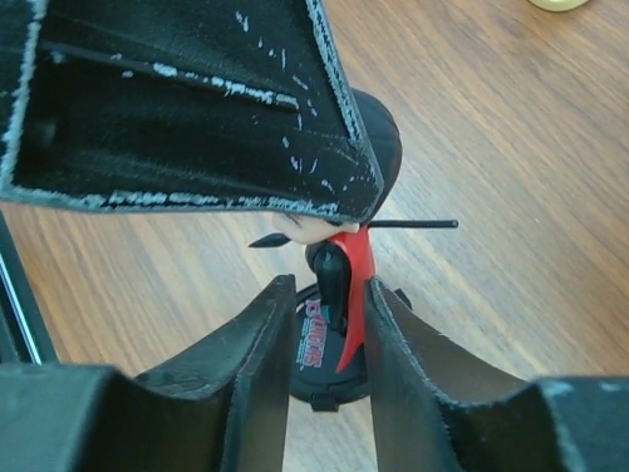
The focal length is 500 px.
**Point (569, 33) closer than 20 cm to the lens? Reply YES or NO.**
NO

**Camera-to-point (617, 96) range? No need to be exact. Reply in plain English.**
From where the picture was taken, point (617, 96) is about 31 cm away.

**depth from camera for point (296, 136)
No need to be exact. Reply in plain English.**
The distance between the lens and point (296, 136) is 10 cm.

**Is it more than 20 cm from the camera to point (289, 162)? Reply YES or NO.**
NO

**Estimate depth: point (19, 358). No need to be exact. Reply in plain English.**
Looking through the camera, point (19, 358) is about 32 cm away.

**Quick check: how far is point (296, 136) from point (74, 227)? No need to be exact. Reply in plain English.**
Measured in 3D, the distance from point (296, 136) to point (74, 227) is 30 cm.

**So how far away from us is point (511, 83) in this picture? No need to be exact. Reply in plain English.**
The distance between the lens and point (511, 83) is 33 cm.

